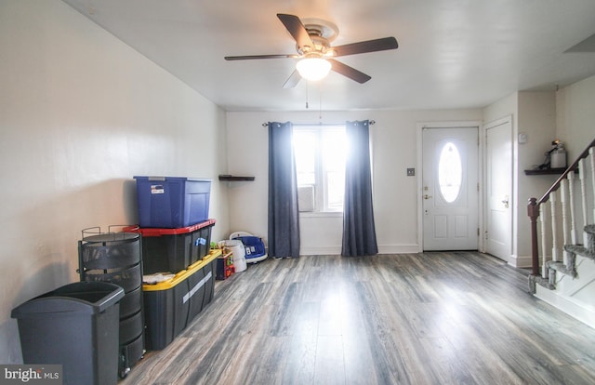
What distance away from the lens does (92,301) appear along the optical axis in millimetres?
1425

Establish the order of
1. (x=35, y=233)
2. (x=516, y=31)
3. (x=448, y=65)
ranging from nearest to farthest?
(x=35, y=233) → (x=516, y=31) → (x=448, y=65)

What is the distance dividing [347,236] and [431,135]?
230cm

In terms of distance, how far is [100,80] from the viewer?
187cm

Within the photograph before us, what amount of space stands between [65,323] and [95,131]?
4.16 feet

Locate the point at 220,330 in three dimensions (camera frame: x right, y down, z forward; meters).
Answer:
(-0.67, 1.21, 2.20)

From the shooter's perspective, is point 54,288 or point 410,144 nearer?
point 54,288

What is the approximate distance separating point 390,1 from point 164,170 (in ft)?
8.07

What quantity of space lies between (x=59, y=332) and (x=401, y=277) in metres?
3.30

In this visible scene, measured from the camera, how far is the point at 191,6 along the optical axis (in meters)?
1.70

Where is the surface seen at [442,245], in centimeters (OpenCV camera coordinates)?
(254, 94, 441)

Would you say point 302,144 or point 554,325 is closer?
point 554,325

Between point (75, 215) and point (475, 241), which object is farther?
point (475, 241)

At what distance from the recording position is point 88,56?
5.84 feet

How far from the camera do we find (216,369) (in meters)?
1.74

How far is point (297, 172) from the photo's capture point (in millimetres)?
4363

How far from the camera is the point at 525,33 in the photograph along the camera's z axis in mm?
2047

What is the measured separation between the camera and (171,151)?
109 inches

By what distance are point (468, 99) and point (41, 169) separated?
4831 mm

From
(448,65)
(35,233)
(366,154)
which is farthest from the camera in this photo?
(366,154)

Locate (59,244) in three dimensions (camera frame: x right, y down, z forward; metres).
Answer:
(-1.48, 0.32, 1.57)

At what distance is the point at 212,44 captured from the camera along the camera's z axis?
2176 mm

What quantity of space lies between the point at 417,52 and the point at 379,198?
8.21 feet
